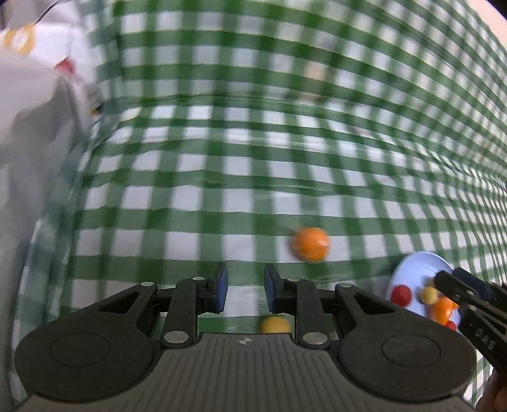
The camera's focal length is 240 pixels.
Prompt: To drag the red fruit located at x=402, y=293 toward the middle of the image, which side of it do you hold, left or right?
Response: left

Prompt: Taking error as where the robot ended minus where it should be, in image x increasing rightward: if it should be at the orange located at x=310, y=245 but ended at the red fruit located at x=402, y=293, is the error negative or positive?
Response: positive

